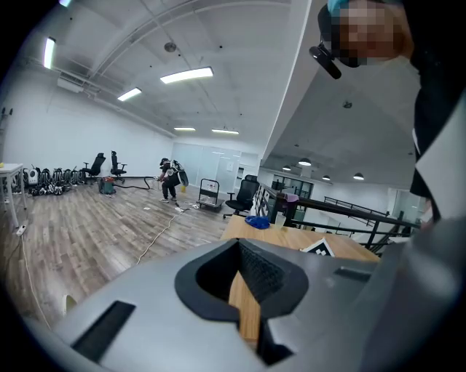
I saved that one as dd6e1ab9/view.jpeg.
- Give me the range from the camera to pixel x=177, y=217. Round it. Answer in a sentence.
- It's roughly 2.1m from the lens.
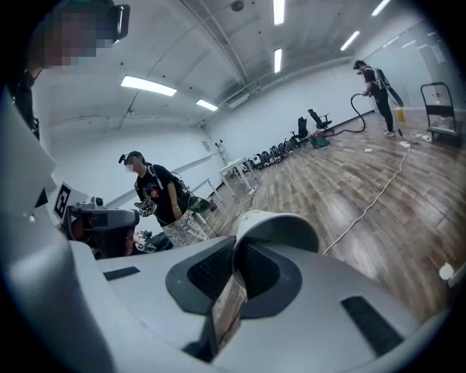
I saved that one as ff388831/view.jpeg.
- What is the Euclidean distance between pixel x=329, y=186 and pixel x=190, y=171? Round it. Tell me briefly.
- Roughly 3.9m in a straight line.
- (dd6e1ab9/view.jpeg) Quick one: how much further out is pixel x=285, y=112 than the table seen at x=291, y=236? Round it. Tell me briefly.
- About 0.7m.
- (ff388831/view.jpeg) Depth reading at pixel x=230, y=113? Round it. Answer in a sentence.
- Its depth is about 4.7m.
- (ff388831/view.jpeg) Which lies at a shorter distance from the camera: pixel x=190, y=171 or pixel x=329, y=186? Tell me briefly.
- Closer: pixel x=329, y=186
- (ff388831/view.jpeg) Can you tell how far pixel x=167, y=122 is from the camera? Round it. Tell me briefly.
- Depth: 3.3m.
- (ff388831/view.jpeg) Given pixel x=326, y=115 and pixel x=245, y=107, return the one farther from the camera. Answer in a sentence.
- The farther one is pixel x=245, y=107.
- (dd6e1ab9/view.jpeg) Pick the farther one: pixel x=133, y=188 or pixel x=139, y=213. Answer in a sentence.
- Pixel x=133, y=188 sits farther back.
